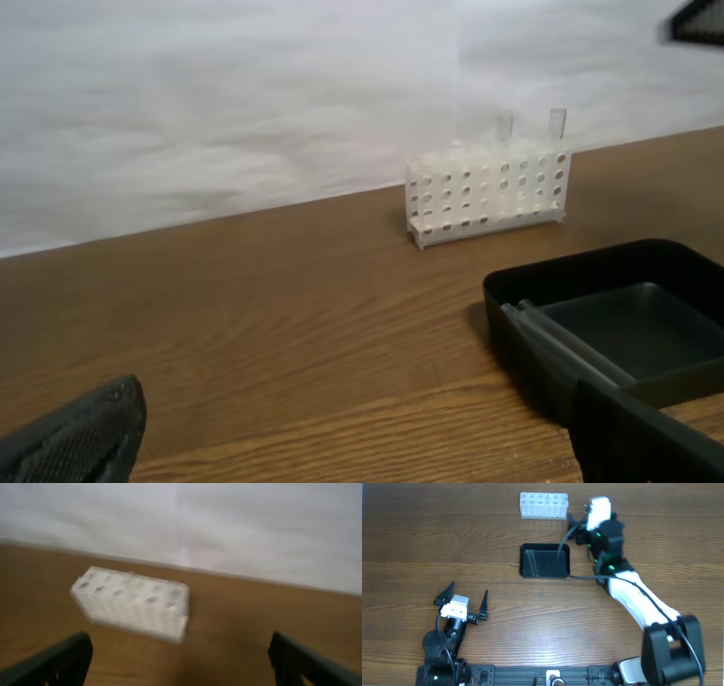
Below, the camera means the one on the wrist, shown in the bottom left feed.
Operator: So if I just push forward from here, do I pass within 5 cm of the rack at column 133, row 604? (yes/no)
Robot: No.
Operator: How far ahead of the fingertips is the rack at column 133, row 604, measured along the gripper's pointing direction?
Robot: Roughly 16 cm.
